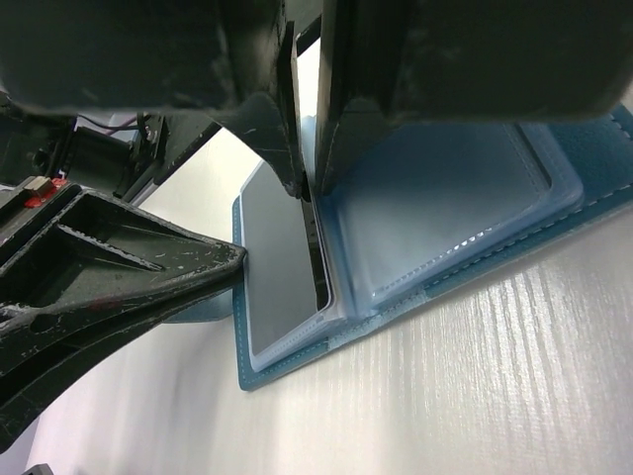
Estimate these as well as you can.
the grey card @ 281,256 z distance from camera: 15.3 centimeters
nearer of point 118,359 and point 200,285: point 200,285
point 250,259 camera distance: 17.7 centimeters
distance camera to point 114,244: 17.2 centimeters
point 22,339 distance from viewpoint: 13.4 centimeters
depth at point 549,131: 8.7 centimeters
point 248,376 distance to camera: 16.3 centimeters
